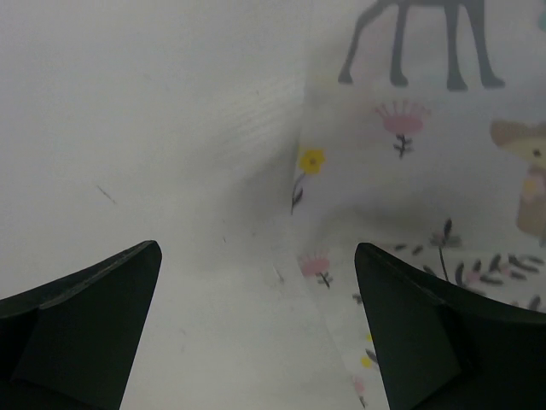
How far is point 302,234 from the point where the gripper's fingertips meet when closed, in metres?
0.053

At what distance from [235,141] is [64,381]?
0.138 m

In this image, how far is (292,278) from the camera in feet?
0.680

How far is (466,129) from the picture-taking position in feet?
0.505

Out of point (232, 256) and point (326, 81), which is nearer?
point (326, 81)

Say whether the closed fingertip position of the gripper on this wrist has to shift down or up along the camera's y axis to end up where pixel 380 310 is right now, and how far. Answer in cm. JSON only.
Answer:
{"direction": "down", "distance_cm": 1.9}

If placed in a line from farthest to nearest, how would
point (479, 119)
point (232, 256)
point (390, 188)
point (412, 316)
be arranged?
point (232, 256), point (390, 188), point (479, 119), point (412, 316)

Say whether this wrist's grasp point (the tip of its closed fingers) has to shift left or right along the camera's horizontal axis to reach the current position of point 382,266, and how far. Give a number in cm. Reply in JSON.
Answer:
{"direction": "right", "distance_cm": 4.5}

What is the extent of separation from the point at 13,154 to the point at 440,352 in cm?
29.1

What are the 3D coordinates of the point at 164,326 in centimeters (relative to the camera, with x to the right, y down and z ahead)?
(-8.1, 8.9, 25.4)

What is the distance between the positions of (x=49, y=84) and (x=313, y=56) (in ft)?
0.563

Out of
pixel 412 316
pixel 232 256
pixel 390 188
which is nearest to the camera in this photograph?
pixel 412 316

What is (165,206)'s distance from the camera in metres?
0.218

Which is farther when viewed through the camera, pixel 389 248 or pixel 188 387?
pixel 188 387

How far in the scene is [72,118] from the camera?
216 millimetres

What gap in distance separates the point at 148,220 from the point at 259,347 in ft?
0.382

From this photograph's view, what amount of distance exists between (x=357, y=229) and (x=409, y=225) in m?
0.027

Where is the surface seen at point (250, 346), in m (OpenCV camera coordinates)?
(-0.013, 0.096, 0.236)

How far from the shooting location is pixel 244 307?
0.225m

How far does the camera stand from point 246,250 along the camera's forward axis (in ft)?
0.691

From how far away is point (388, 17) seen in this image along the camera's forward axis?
0.149 metres

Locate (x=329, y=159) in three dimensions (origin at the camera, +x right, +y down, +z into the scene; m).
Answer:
(0.032, -0.027, 0.177)

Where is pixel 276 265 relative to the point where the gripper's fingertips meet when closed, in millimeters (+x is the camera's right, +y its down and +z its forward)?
(10, 17, 58)

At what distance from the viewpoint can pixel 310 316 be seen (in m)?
0.212

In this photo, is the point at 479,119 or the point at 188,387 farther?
the point at 188,387

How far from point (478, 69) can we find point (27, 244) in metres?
0.328

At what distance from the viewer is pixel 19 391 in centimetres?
7.0
